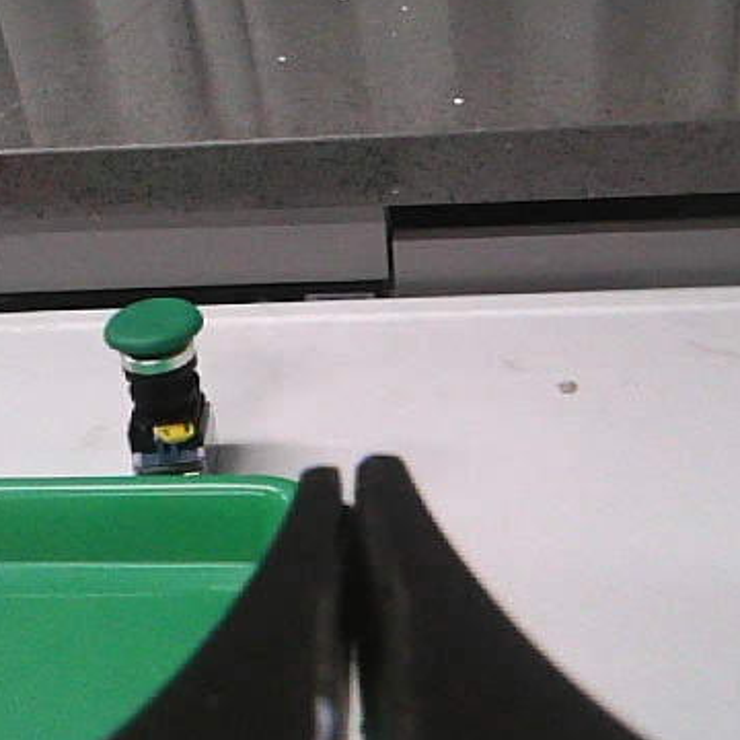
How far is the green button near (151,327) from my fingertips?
11.2 inches

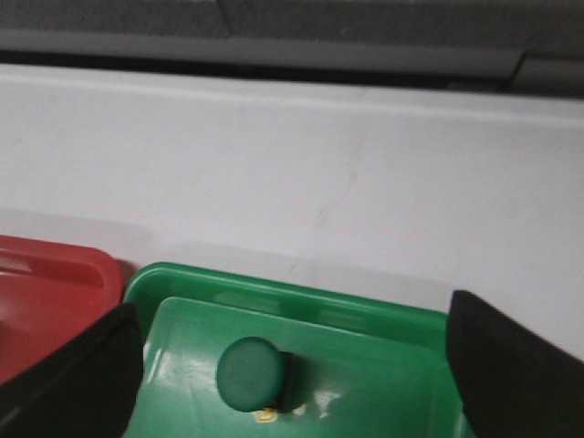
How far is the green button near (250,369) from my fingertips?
5.6 inches

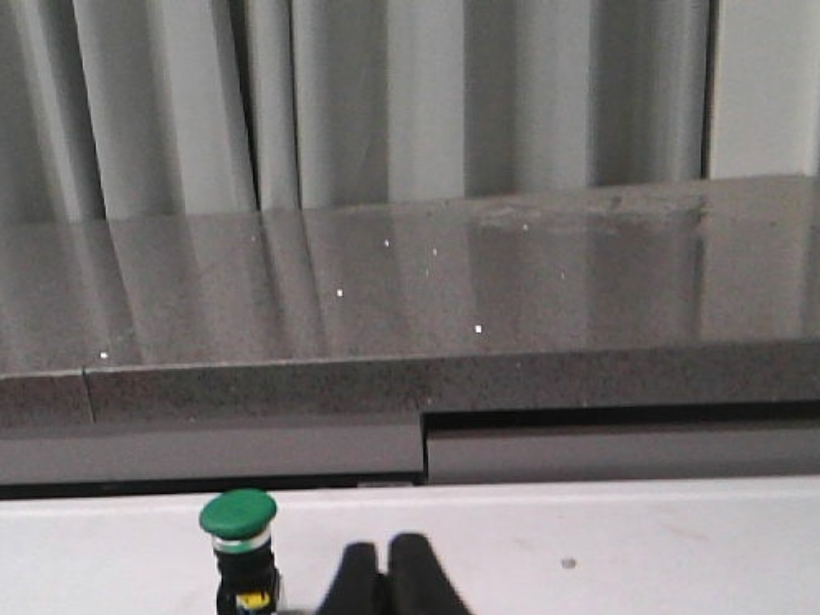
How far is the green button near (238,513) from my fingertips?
11.5 inches

